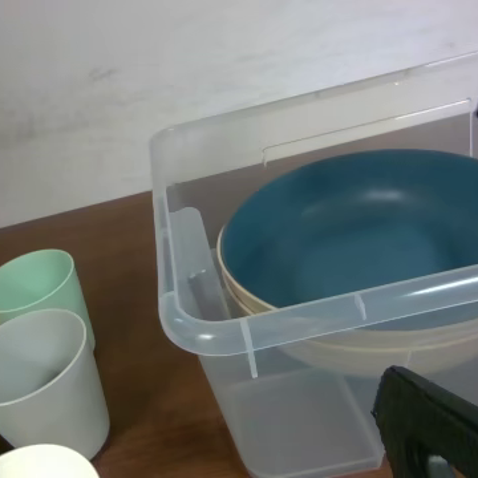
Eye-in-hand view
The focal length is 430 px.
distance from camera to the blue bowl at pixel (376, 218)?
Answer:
About 36.5 cm
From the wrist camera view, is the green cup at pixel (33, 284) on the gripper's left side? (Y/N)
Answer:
Y
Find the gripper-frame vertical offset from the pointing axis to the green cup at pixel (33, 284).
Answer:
Down: 12.1 cm
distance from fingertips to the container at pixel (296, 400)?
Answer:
About 12.7 cm
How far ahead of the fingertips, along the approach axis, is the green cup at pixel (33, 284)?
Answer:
About 23.8 cm
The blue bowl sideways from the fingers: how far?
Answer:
Right: 17.1 cm
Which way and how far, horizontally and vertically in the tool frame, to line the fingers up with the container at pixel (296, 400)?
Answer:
Right: 5.7 cm / down: 8.4 cm
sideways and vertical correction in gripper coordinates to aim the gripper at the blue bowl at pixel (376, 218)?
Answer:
Right: 17.1 cm / down: 7.2 cm
